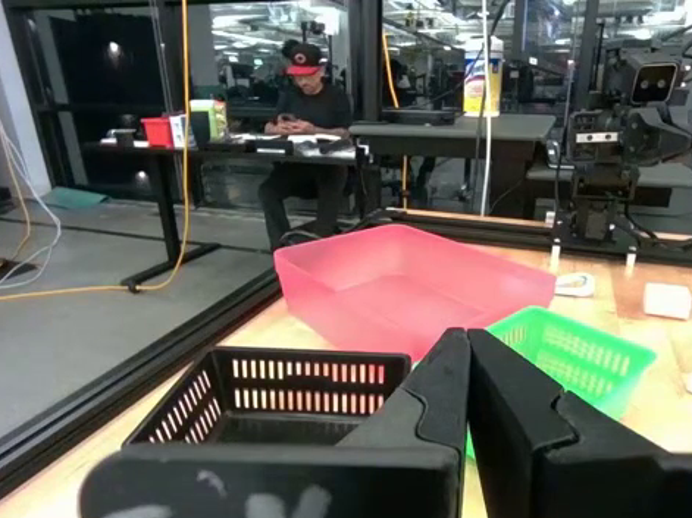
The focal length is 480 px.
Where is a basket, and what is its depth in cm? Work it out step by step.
Position in the image: (597, 364)
Edges: (510, 315), (635, 386)
Apparent size = √((635 - 510)² + (386 - 315)²) = 144 px
Real size ≈ 11.2 cm
Distance = focal length × real size / apparent size = 480 × 11.2 / 144 = 37.3 cm
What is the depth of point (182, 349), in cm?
43.3
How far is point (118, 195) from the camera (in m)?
3.961
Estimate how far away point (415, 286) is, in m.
0.602
